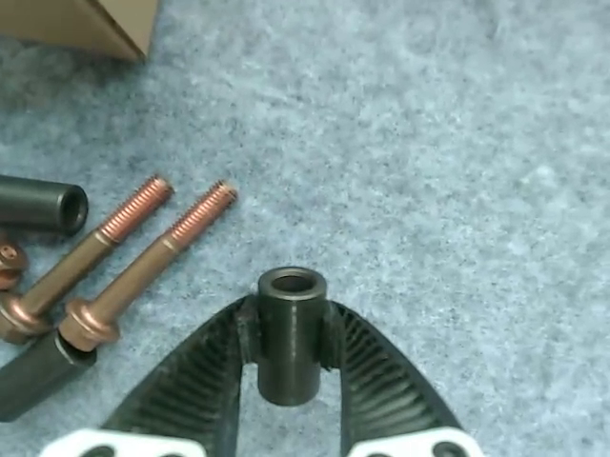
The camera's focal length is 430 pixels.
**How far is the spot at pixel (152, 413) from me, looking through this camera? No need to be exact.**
Approx. 8 cm

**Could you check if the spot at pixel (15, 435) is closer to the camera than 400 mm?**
Yes

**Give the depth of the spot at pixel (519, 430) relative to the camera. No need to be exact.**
Approx. 16 cm

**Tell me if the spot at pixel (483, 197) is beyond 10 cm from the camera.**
Yes

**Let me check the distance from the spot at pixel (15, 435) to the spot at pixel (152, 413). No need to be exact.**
Approx. 12 cm

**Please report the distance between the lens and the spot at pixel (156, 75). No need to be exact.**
Approx. 16 cm

